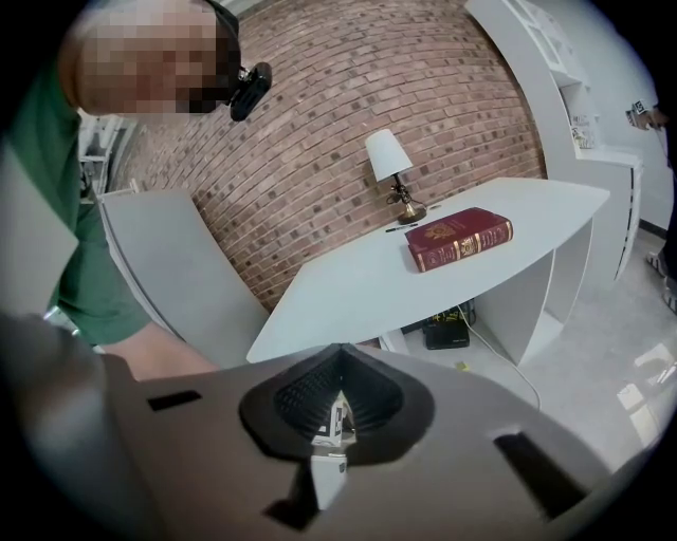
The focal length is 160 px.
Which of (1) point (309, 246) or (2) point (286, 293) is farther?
(1) point (309, 246)

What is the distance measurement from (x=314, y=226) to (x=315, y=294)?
428 mm

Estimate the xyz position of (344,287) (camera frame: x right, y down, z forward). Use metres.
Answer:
(0.011, 0.063, 0.438)

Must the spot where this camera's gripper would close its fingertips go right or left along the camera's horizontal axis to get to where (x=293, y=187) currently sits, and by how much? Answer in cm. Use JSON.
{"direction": "left", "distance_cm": 22.3}

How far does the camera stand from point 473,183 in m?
0.639

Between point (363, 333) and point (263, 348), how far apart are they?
0.898ft

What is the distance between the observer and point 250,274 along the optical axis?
36.85 inches

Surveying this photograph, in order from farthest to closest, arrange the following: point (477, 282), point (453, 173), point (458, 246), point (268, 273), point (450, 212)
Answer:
point (268, 273) → point (453, 173) → point (450, 212) → point (458, 246) → point (477, 282)

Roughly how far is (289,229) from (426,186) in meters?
0.735

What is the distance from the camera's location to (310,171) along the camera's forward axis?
0.688 meters

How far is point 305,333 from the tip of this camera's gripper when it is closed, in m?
0.267

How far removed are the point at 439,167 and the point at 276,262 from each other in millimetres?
1009

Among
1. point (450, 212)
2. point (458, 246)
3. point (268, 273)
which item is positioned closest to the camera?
point (458, 246)

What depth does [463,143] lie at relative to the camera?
1.846ft

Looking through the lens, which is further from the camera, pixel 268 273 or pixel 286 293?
pixel 268 273

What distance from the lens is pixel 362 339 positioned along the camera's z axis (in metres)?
0.252

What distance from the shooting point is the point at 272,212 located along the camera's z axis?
2.547ft

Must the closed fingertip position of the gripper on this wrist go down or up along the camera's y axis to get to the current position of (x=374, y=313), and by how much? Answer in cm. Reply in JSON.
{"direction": "down", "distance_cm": 3.9}

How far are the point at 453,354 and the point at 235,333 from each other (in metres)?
1.156

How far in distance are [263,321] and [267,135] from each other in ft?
3.369

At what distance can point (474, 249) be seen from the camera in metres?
0.267

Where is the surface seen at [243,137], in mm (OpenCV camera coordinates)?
(-494, -653, 611)

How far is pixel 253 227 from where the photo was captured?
81.2 centimetres

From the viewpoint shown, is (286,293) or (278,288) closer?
(286,293)

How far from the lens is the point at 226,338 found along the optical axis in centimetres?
61.8

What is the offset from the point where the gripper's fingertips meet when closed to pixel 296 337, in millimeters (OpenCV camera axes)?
(-93, 114, 234)

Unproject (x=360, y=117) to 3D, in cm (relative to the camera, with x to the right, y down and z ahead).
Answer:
(9.0, -67.6, 57.1)
